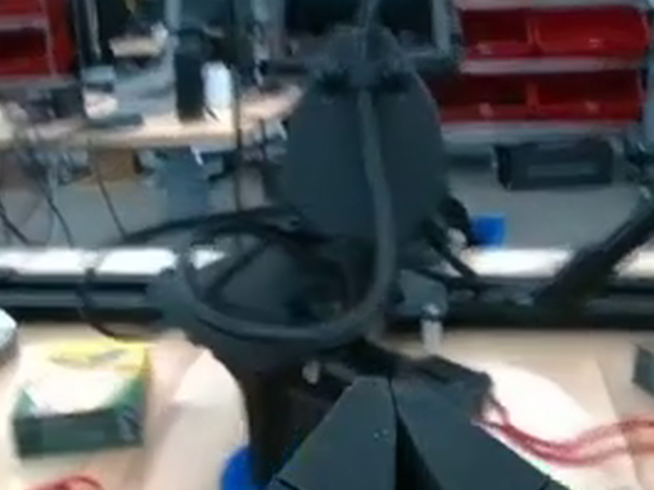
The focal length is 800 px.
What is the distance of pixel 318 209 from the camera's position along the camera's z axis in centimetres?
30.0

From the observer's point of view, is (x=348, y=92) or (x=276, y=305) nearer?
(x=348, y=92)

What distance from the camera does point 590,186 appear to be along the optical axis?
3.679 metres

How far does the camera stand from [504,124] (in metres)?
3.734

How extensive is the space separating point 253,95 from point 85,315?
157.0 centimetres

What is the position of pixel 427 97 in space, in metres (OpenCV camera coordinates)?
(0.037, -0.054, 0.297)

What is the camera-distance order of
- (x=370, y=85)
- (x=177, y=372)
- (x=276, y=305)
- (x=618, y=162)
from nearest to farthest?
(x=370, y=85) → (x=276, y=305) → (x=177, y=372) → (x=618, y=162)

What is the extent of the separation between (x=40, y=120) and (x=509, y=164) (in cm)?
227.5

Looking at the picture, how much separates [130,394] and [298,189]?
0.232 meters

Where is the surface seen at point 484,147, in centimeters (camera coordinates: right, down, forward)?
(73.3, -45.4, 378.8)

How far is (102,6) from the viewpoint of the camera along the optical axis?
4619 mm

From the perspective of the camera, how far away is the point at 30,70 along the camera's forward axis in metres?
4.618

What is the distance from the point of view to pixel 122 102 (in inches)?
81.41

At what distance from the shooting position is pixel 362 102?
0.293 m

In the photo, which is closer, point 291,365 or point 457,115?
point 291,365

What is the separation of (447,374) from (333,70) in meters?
0.143

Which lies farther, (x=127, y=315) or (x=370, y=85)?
(x=127, y=315)

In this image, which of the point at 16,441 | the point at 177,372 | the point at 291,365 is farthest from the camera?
the point at 177,372

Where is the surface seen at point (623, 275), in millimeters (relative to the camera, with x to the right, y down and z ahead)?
(232, 25, 632)

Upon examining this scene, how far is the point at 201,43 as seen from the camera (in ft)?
7.001

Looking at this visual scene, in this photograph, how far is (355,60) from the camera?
0.960 feet

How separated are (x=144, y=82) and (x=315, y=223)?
1.905 m

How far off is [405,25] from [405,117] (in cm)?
7.8
